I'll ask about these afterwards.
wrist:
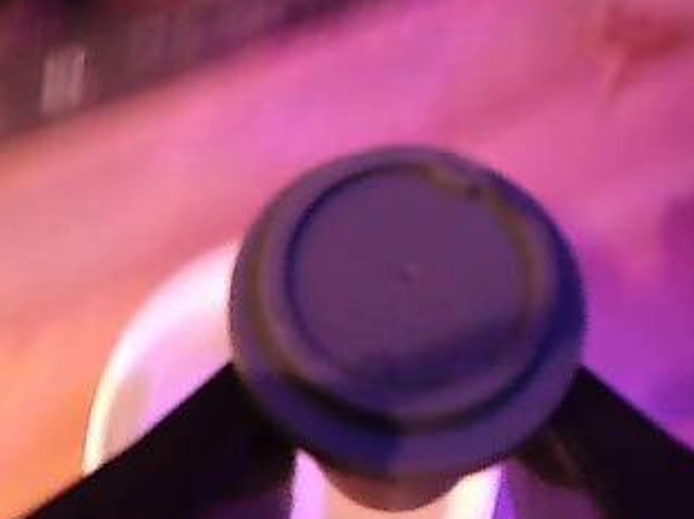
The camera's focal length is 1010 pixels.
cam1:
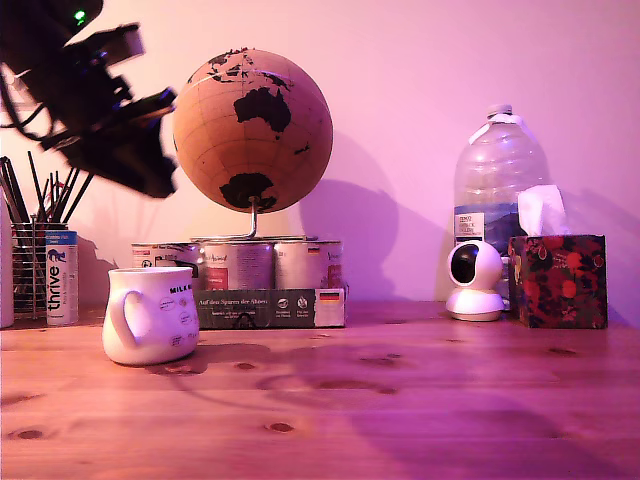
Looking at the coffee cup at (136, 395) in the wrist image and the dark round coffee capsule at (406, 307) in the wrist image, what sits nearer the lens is the dark round coffee capsule.
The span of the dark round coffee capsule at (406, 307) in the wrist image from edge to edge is 32mm.
